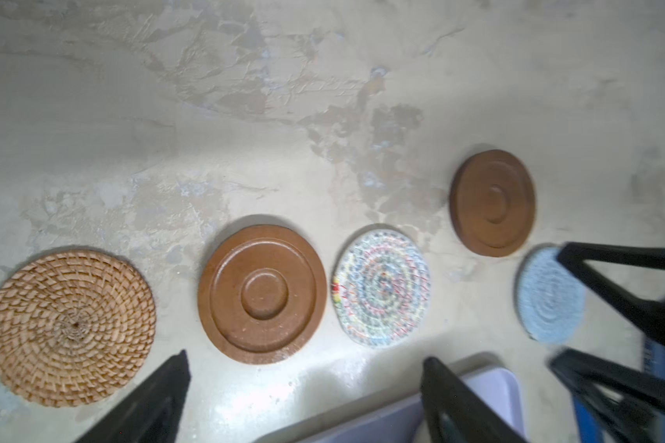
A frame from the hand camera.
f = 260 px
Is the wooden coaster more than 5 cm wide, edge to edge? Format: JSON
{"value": true}
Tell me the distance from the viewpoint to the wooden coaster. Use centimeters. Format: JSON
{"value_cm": 21.9}
